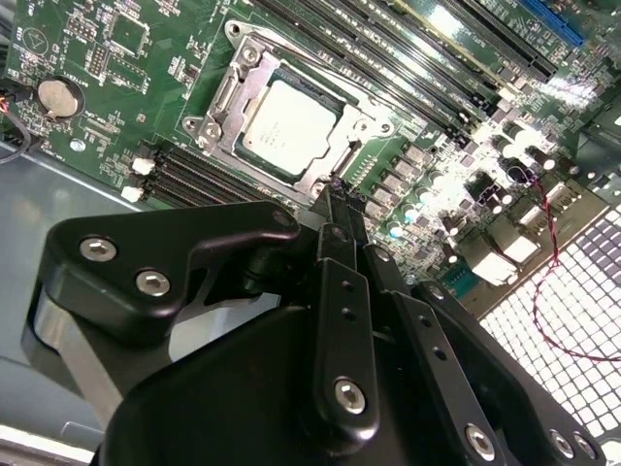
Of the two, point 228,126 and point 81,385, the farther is point 228,126.
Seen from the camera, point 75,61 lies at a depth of 0.199 m.
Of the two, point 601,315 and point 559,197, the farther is point 559,197.
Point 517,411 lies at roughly 0.084 m from the camera.
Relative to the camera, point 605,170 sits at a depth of 0.204 m.
